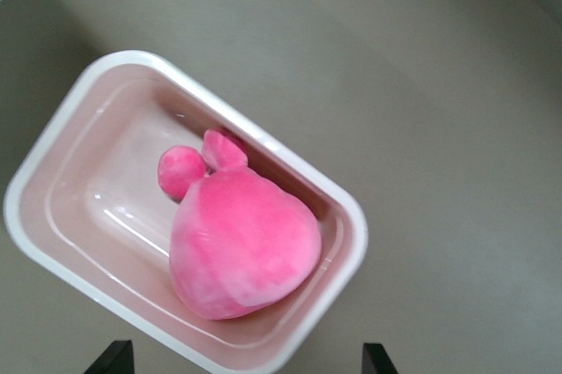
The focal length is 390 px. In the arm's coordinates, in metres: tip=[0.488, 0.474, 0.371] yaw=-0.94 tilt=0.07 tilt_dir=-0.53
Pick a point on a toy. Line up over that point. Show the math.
Toy: at (221, 255)
Where the gripper would land: (251, 230)
Error right in the image ~ -0.029 m
Error up in the image ~ 0.000 m
Image right, in the arm's axes = (cos(yaw), sin(yaw)) = (cos(-0.94), sin(-0.94)) = (0.590, -0.808)
Image up, in the arm's axes = (-sin(yaw), cos(yaw)) = (0.808, 0.590)
Move = error right * image right + error up * image up = -0.029 * (0.590, -0.808) + 0.000 * (0.808, 0.590) = (-0.017, 0.023) m
Goal = tip + move = (0.488, 0.474) + (-0.017, 0.023) = (0.471, 0.497) m
Distance to move = sqrt((-0.017)**2 + 0.023**2) = 0.029 m
Lined up before moving (within 0.02 m)? 0.029 >= 0.02, so no
